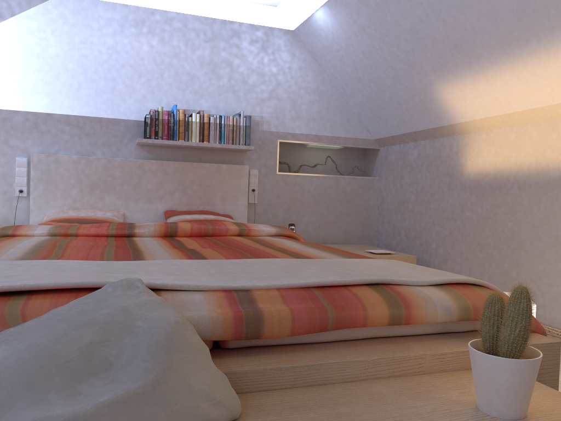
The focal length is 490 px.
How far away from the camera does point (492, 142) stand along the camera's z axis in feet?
10.7

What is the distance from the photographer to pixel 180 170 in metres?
3.90

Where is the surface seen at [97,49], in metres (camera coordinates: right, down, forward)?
(-1.41, -1.25, 3.75)

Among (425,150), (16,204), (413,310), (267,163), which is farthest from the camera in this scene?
(267,163)

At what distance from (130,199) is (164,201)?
0.85ft

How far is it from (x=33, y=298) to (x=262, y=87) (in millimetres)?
3356

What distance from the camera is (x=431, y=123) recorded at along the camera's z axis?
12.2ft

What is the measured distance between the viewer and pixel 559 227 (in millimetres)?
2753

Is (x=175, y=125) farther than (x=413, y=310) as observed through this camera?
Yes

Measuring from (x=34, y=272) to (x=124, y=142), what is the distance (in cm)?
268

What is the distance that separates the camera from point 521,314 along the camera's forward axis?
98 cm

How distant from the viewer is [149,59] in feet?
12.7

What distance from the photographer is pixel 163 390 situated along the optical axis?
32.4 inches

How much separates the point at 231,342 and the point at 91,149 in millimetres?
3008

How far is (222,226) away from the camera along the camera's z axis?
3.03 m

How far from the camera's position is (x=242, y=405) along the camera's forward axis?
101cm

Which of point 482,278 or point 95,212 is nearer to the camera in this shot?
point 482,278

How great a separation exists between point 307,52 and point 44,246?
3009 mm

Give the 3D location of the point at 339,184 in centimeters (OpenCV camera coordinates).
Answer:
(54, -24, 448)

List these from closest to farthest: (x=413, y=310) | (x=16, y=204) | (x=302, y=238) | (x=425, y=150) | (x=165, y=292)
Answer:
(x=165, y=292), (x=413, y=310), (x=302, y=238), (x=16, y=204), (x=425, y=150)

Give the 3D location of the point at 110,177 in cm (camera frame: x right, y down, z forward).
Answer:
(-130, -25, 372)

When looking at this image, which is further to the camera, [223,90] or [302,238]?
[223,90]

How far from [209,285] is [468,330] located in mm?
781
